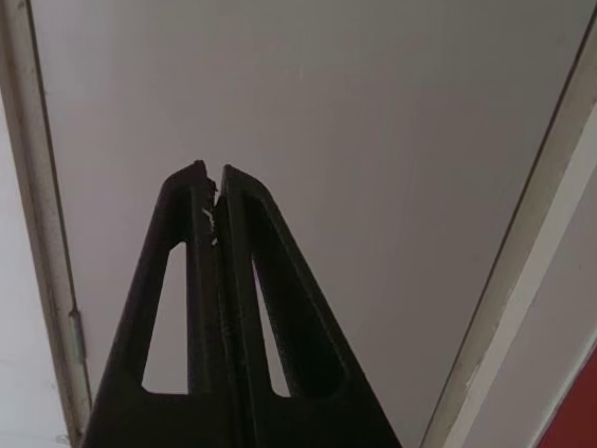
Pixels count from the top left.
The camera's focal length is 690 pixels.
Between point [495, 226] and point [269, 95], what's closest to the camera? Point [269, 95].
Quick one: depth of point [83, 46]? 25.9 inches.
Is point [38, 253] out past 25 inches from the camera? Yes.
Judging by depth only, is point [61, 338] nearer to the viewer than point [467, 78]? No.
